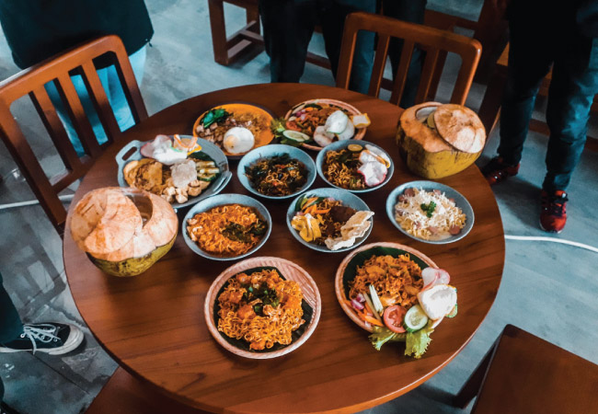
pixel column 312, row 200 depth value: 127 cm
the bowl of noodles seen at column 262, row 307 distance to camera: 108 cm
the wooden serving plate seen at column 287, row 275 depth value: 116 cm
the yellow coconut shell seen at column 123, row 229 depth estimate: 106 cm
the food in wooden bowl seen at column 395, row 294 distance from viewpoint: 111 cm
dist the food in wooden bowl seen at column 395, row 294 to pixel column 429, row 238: 19 cm
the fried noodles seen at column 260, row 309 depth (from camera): 108 cm
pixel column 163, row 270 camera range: 118 cm
